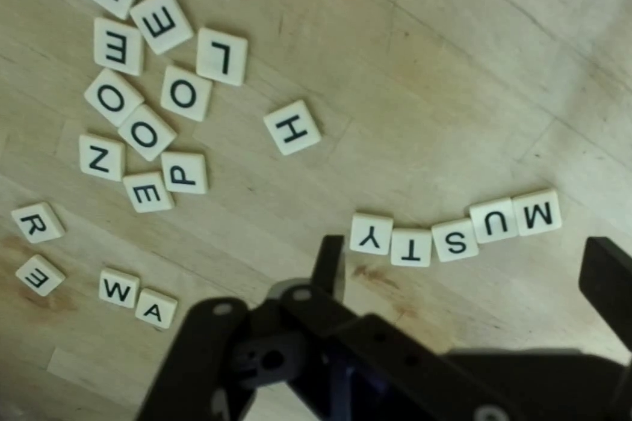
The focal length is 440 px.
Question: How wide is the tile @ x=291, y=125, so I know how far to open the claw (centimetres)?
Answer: 1.9 centimeters

